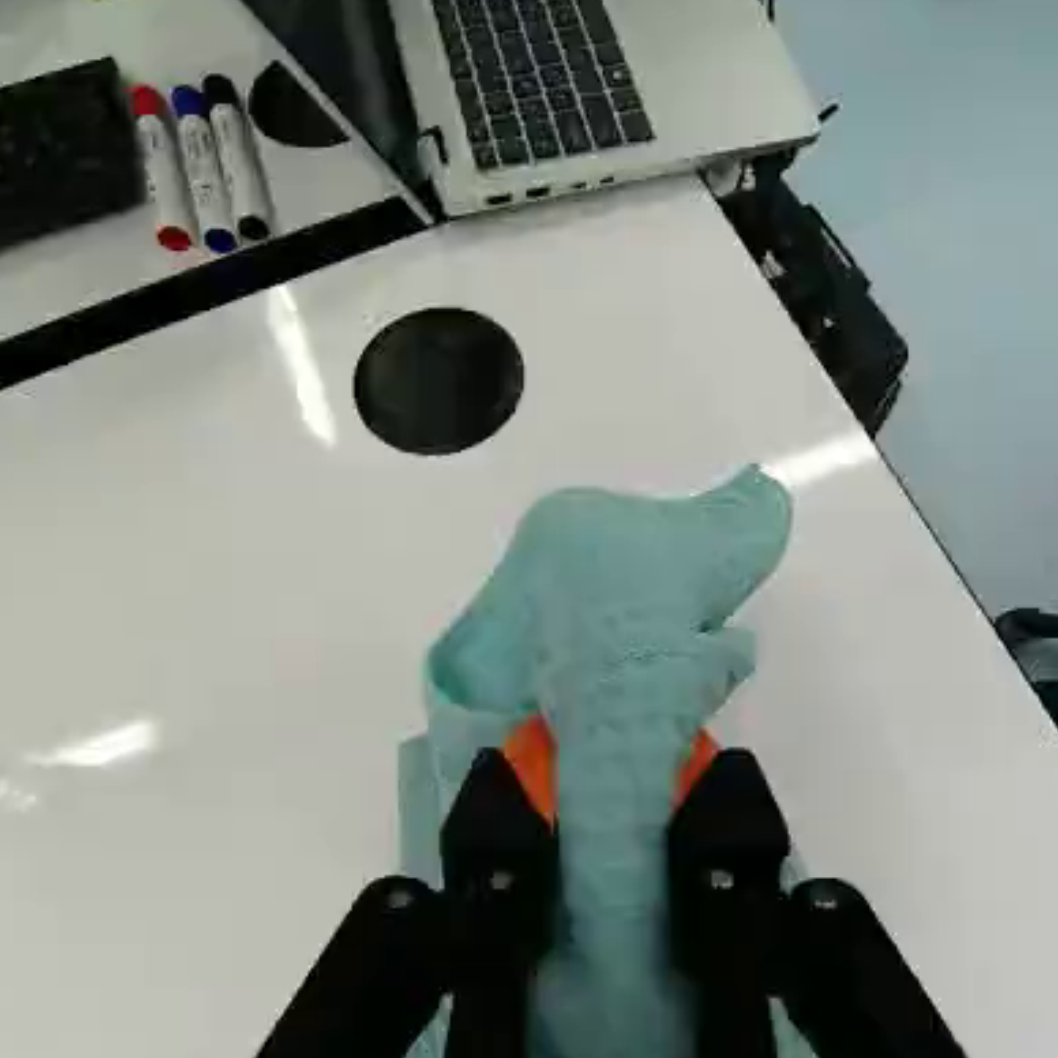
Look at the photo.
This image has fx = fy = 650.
the round black cover broader than 4 cm
Return a boolean.
Answer:
True
Which has the larger distance to the camera, the round black cover or the green towel? Answer in a sentence.
Answer:
The round black cover is deeper.
What's the depth of the markers in this frame? Tell me briefly.
Answer:
Somewhere near 35.8 cm.
